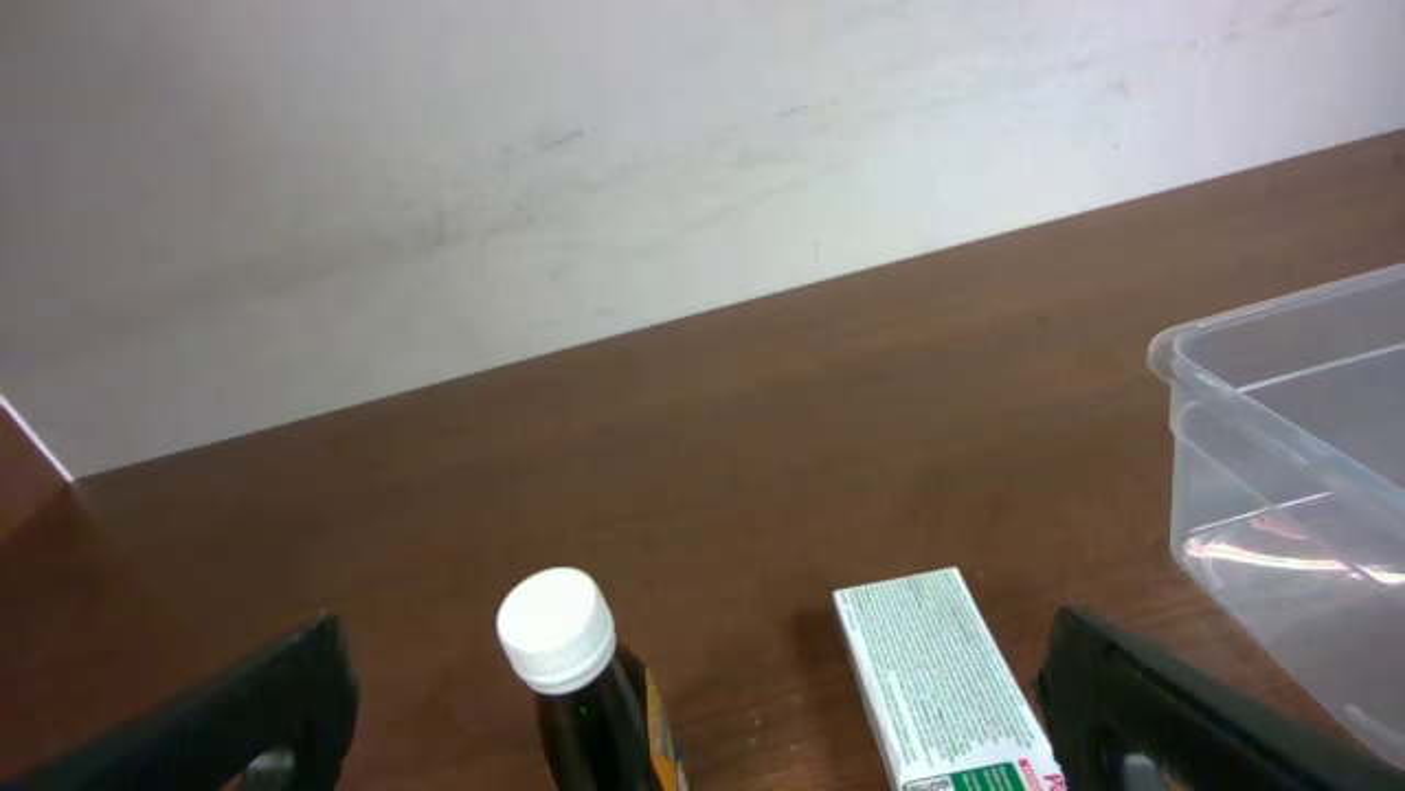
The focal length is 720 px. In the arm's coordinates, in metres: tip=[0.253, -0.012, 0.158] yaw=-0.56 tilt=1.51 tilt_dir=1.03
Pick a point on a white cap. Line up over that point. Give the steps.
White cap: at (576, 682)
Spot straight below the gripper: below the picture
Gap right in the picture ≈ -0.046 m
Gap up in the picture ≈ 0.051 m
Picture right, in the arm's axes = (cos(yaw), sin(yaw)) = (cos(-0.56), sin(-0.56)) = (0.847, -0.531)
Picture up, in the arm's axes = (-sin(yaw), cos(yaw)) = (0.531, 0.847)
Move = gap right · picture right + gap up · picture up = -0.046 · (0.847, -0.531) + 0.051 · (0.531, 0.847) = (-0.012, 0.068) m
Goal = tip + move = (0.253, -0.012) + (-0.012, 0.068) = (0.241, 0.056) m
Length of the move = √((-0.012)² + 0.068²) = 0.069 m
Already lined up (within 0.02 m)? 0.069 ≥ 0.02, so no
